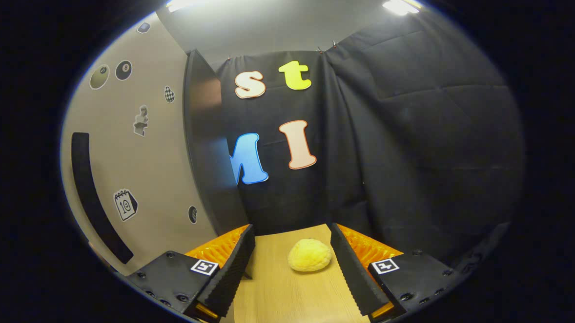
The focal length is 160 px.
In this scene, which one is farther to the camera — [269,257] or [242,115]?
[242,115]

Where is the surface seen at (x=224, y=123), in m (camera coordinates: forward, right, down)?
(0.870, -0.379, -0.260)

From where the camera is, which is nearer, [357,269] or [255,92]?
[357,269]

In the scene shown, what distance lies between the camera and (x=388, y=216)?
0.681 meters

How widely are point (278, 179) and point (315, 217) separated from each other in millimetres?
386

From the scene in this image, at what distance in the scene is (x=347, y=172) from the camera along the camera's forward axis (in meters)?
0.892

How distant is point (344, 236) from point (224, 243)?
0.319ft

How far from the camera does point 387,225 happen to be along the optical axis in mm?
681

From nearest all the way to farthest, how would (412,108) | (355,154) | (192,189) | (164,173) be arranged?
(164,173) → (192,189) → (412,108) → (355,154)

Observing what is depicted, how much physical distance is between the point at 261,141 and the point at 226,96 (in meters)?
0.415

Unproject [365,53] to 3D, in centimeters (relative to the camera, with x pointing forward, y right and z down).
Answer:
(62.6, 45.1, -72.8)

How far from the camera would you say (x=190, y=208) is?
28.3 centimetres

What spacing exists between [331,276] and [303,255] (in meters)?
0.148

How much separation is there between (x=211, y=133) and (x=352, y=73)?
0.860 metres

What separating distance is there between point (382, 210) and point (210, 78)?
3.583 ft

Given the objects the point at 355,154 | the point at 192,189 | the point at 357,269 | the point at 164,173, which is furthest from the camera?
the point at 355,154

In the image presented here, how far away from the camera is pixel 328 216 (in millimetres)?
965

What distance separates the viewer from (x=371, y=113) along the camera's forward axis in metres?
0.727

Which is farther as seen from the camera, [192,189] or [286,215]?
[286,215]

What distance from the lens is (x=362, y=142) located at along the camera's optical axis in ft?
2.636

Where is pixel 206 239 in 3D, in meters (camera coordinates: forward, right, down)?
(0.301, -0.198, 0.214)

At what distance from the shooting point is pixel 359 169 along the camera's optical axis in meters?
0.865

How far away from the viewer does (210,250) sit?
8.7cm
